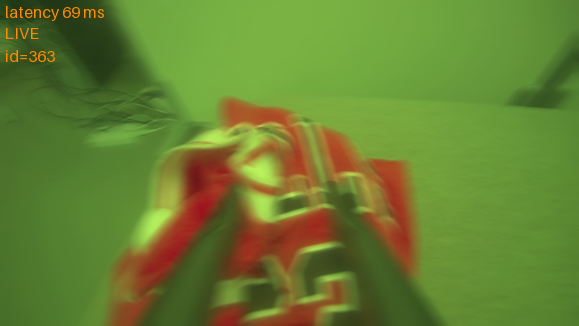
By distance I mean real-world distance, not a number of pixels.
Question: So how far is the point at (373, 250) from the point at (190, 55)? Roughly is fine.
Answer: 24 inches

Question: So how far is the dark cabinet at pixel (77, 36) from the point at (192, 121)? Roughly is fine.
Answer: 31 inches

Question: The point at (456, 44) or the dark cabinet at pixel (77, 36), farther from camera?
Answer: the dark cabinet at pixel (77, 36)

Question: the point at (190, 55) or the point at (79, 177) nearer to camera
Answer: the point at (190, 55)

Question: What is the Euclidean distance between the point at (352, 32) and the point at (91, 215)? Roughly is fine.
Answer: 33 inches

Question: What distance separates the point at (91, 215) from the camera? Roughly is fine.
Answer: 24 inches

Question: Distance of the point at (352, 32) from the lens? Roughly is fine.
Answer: 17 inches

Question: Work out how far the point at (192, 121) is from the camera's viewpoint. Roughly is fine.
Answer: 28 inches

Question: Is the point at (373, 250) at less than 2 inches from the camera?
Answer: no

